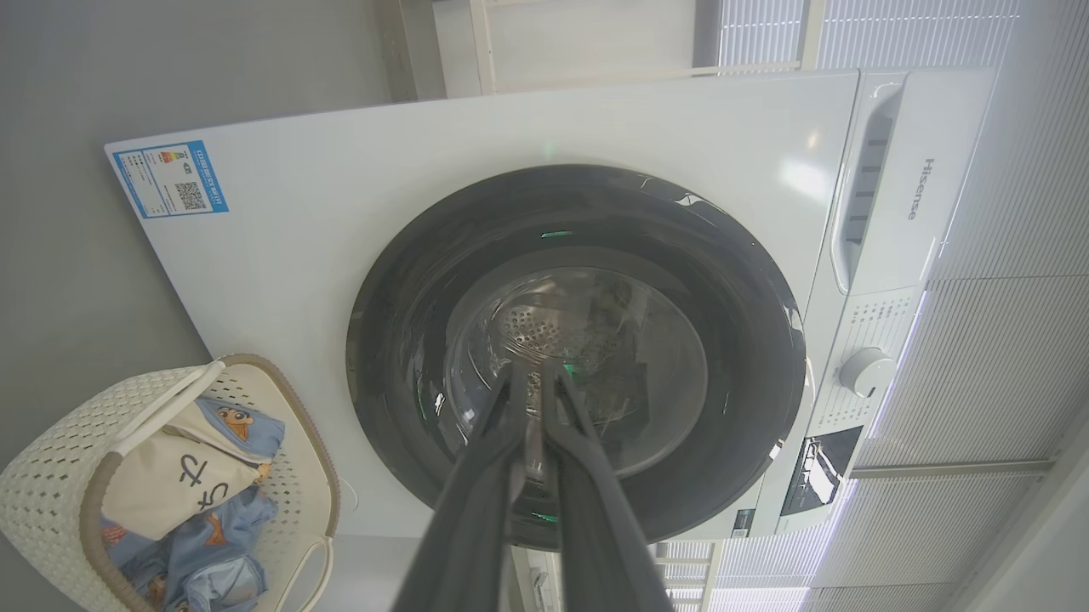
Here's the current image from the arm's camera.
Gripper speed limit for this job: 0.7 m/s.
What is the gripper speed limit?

The gripper speed limit is 0.7 m/s.

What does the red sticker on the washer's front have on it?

The sticker is blue and white, with a QR code.

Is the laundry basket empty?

No, it has clothes in it.

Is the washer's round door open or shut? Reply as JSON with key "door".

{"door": "shut"}

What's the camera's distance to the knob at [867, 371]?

46.8 cm

